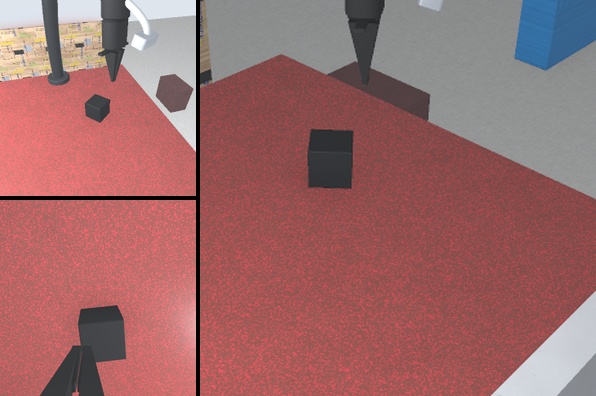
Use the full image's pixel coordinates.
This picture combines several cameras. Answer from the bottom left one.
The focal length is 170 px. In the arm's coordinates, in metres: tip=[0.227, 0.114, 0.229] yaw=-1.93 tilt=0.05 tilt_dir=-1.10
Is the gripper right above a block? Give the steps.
Block: at (103, 333)
Spot straight below the gripper: (86, 299)
Gap right in the image: about 0.022 m
Gap up in the image: about -0.026 m
Image right, in the arm's axes = (cos(yaw), sin(yaw)) = (cos(-1.93), sin(-1.93)) = (-0.352, -0.936)
Image up, in the arm's axes = (-sin(yaw), cos(yaw)) = (0.936, -0.352)
Move = gap right * image right + gap up * image up = 0.022 * (-0.352, -0.936) + (-0.026) * (0.936, -0.352) = (-0.032, -0.011) m
New position = tip + move = (0.227, 0.114) + (-0.032, -0.011) = (0.195, 0.103) m
Length of the move = sqrt((-0.032)^2 + (-0.011)^2) = 0.034 m
Lined up (within 0.02 m)? 0.034 >= 0.02, so no
